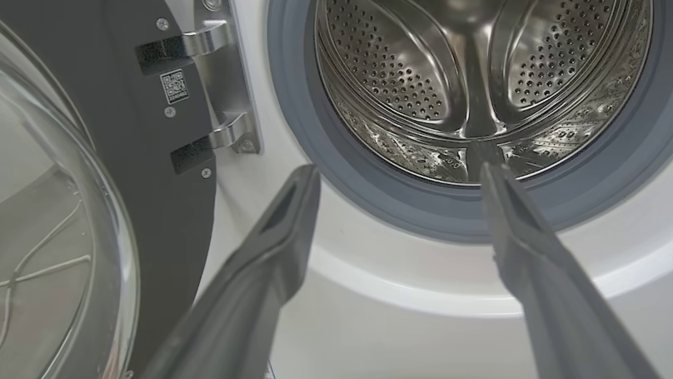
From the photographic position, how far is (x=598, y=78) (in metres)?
0.596

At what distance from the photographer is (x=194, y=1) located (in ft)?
1.066

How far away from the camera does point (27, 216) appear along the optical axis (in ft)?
0.849

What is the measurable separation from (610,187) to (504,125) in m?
0.397

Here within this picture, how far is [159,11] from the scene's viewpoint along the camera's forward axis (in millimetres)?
279

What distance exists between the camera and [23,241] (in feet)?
0.872

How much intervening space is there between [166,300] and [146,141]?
0.125 meters

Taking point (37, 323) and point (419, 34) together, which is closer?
point (37, 323)

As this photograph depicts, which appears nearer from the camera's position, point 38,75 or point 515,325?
point 38,75

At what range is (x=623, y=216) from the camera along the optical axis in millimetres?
343

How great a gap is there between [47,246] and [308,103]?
0.198 metres

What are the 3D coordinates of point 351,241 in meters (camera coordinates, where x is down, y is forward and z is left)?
(0.054, 0.434, -0.016)

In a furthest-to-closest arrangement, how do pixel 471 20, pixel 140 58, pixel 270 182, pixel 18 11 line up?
pixel 471 20, pixel 270 182, pixel 140 58, pixel 18 11

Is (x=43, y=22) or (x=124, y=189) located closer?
(x=43, y=22)

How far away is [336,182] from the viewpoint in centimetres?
39.2

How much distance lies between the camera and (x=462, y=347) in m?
0.464

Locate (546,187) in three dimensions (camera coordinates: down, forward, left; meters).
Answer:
(-0.001, 0.392, -0.212)

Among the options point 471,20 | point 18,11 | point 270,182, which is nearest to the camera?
point 18,11

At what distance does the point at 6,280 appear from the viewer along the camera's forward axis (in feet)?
0.887

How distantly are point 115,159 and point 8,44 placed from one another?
0.286ft

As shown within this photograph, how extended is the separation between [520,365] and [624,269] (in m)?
0.169

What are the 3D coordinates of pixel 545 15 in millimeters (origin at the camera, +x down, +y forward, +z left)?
(-277, 590, -330)

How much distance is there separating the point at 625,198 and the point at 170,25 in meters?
0.387
